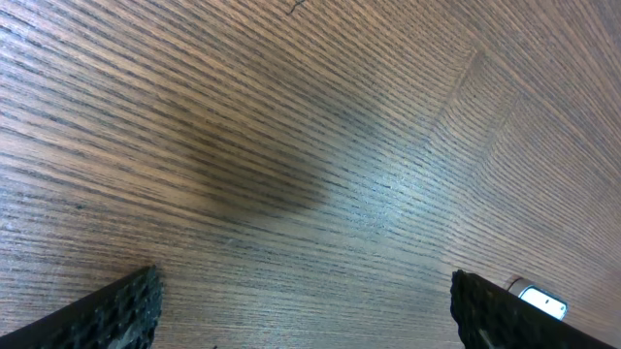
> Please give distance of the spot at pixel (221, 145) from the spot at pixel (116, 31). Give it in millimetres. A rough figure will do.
38 mm.
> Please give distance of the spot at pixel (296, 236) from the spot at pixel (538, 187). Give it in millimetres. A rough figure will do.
146 mm.
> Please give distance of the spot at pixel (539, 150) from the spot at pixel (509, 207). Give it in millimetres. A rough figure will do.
34 mm.
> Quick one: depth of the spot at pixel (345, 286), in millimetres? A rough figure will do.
136 mm.
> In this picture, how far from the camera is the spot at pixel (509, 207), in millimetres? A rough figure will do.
170 mm.
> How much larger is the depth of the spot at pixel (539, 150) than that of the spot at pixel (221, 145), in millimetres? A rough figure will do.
70 mm.
